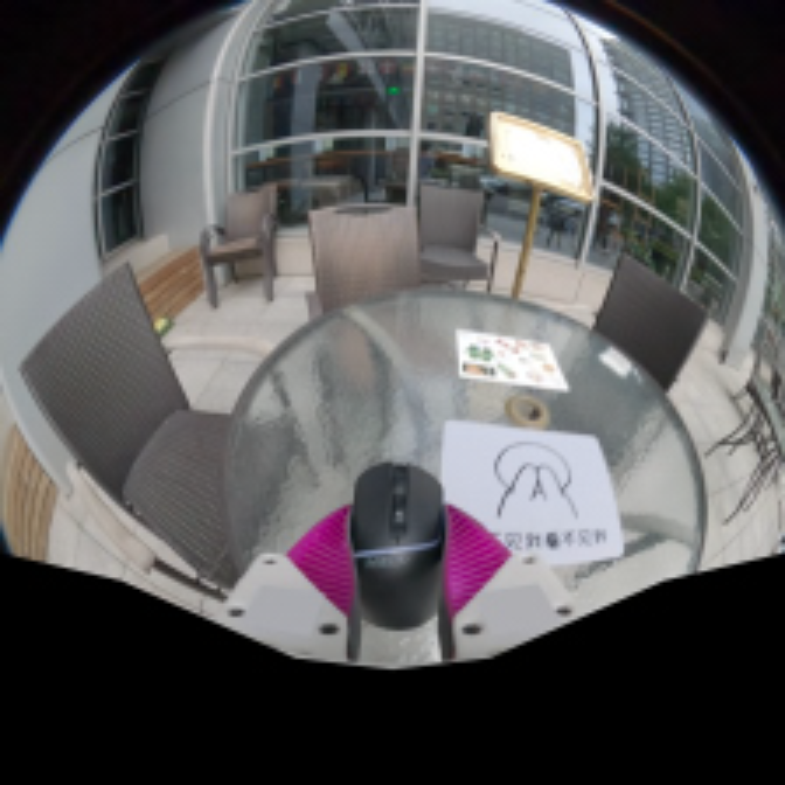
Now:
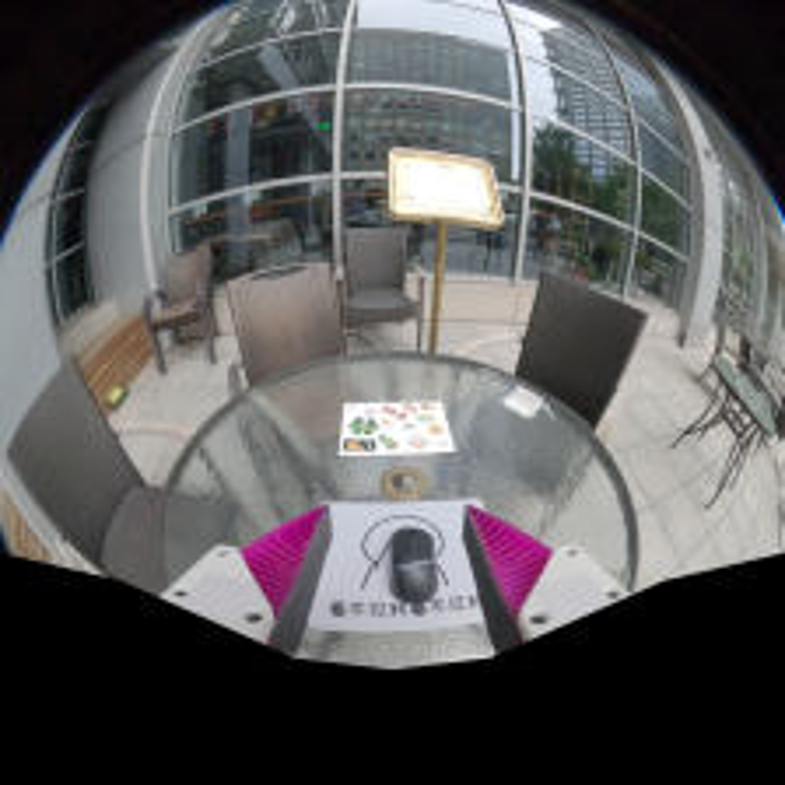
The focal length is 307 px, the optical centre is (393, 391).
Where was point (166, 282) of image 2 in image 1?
[226, 218]
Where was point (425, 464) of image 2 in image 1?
[544, 398]
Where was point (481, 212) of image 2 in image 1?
[574, 185]
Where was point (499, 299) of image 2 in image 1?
[564, 278]
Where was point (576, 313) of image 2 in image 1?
[648, 299]
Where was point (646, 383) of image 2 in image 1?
[690, 389]
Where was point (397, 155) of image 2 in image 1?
[498, 118]
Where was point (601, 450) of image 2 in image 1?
[680, 423]
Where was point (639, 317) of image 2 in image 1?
[702, 315]
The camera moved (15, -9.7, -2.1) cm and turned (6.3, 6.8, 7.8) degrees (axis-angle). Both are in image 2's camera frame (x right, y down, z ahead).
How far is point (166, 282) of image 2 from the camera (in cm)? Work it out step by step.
Match in image 1: (226, 218)
Lens distortion: too large to triangulate
Depth by eye ≈ 218.5 cm
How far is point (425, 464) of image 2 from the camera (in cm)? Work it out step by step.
Match in image 1: (544, 398)
Lens distortion: too large to triangulate
Depth by eye ≈ 54.2 cm
